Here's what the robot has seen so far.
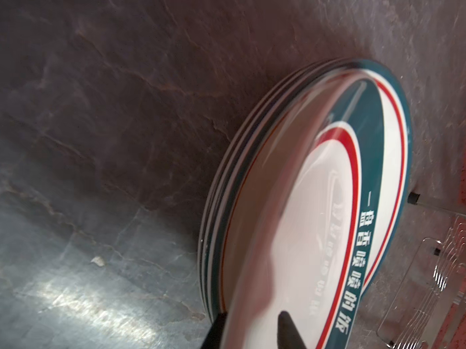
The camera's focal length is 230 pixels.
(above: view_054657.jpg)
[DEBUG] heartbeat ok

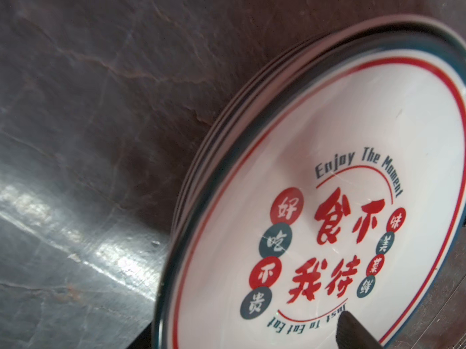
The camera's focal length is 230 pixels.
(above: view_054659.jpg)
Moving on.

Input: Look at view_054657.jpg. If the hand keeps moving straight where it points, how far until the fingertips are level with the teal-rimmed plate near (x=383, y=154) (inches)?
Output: 4.1 inches
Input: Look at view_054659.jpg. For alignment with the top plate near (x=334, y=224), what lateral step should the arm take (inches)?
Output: 1.8 inches to the right
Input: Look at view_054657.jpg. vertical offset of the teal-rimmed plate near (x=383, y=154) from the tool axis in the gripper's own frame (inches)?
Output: 1.5 inches up
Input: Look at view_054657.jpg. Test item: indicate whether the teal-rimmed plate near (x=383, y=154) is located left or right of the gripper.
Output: right
